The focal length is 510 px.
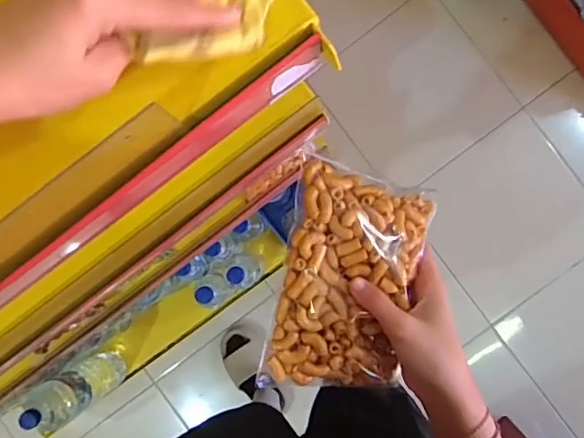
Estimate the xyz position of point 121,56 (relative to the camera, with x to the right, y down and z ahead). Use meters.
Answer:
(-0.089, -0.085, 0.270)

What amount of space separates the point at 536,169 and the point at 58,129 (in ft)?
4.415

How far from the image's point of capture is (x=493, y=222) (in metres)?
1.538

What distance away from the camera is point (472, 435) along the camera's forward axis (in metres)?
0.371

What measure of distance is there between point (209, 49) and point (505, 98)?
1272mm

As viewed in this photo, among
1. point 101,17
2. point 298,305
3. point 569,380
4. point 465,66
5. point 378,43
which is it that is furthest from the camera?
point 569,380

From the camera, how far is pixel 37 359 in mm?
796

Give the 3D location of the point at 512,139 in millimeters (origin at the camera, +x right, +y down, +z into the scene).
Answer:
(611, -220, 1402)

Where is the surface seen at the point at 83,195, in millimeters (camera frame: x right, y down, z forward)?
(-122, -14, 306)

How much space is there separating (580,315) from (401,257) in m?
1.313

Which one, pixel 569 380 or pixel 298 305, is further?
pixel 569 380

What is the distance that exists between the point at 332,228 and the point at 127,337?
3.112 feet

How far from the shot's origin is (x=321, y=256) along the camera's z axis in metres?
0.394

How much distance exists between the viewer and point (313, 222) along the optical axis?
0.392m

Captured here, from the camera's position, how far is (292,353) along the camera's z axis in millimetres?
397

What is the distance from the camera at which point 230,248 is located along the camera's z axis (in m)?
1.017

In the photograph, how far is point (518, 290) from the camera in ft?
5.104

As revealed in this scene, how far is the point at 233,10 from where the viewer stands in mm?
285

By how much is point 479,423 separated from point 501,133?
3.950 feet

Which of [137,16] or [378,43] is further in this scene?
[378,43]

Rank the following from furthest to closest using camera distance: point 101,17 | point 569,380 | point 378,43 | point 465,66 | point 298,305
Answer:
point 569,380 > point 465,66 > point 378,43 > point 298,305 > point 101,17

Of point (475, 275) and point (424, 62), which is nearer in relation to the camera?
point (424, 62)
